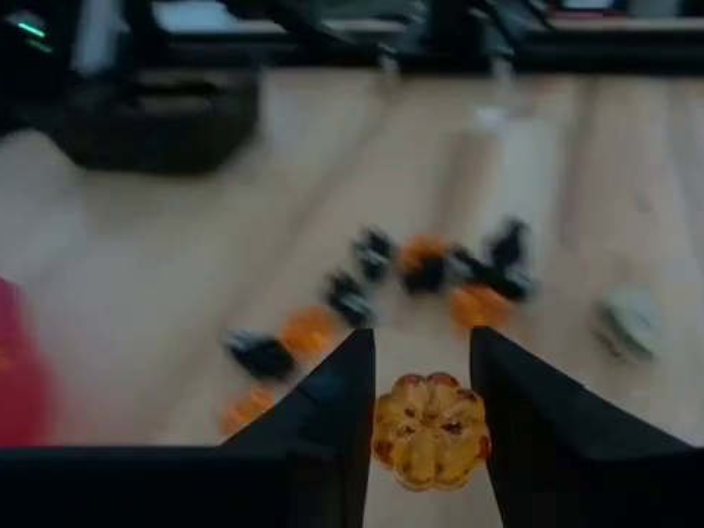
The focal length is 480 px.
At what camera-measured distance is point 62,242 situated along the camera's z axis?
301 millimetres

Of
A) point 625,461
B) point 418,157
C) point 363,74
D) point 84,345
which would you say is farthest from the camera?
point 363,74

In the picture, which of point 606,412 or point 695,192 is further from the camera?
point 695,192

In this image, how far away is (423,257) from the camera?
23.7cm

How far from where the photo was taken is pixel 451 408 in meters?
0.088

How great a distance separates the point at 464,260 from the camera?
0.226 m

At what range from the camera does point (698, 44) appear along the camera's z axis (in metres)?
0.404

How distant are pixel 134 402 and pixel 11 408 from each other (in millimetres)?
50

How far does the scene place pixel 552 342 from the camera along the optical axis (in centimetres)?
20.0

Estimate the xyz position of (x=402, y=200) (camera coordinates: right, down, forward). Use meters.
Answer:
(0.032, -0.039, 0.296)

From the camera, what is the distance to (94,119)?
0.342 meters

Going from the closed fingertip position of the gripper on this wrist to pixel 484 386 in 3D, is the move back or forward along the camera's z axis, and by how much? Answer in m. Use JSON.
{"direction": "back", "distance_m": 0.019}

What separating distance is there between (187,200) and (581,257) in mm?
245

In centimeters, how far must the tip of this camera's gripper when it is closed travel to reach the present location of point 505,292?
12.4

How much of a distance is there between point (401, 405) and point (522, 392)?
0.082 ft

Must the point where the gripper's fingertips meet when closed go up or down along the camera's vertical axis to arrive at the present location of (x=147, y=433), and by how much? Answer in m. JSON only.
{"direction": "down", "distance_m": 0.047}

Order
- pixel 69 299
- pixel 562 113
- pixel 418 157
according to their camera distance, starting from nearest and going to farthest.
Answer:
1. pixel 69 299
2. pixel 418 157
3. pixel 562 113

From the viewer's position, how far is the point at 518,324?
209 mm

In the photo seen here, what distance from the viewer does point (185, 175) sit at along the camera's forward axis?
1.158 ft

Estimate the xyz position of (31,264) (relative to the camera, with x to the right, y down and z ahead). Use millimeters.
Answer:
(-187, 0, 287)

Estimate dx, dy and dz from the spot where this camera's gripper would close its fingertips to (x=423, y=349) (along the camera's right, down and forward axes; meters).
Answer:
(0.015, 0.018, 0.097)

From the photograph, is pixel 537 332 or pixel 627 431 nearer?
pixel 627 431

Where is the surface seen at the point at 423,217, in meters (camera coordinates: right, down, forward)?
(0.042, -0.027, 0.280)

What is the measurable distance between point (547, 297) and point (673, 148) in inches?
7.01

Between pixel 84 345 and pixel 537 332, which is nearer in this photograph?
pixel 537 332

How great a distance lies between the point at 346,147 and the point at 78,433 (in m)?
0.250

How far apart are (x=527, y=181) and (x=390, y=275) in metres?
0.120
